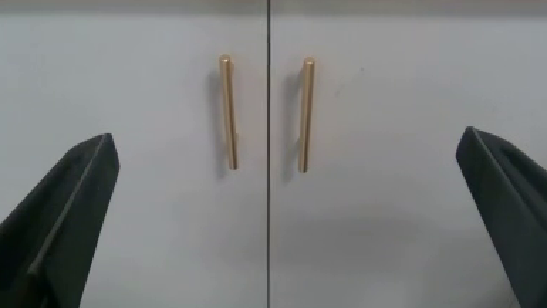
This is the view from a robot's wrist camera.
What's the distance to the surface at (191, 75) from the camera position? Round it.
The distance between the camera and the surface at (191, 75) comes out to 44 centimetres.
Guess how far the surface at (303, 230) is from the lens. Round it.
The camera sees the surface at (303, 230) at a depth of 62 centimetres.
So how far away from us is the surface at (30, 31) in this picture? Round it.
The range from the camera to the surface at (30, 31) is 40 centimetres.
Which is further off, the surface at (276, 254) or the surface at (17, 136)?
Between the surface at (276, 254) and the surface at (17, 136), the greater distance from the camera belongs to the surface at (276, 254).
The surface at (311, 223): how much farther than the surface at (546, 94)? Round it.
The range offset of the surface at (311, 223) beyond the surface at (546, 94) is 15 centimetres.
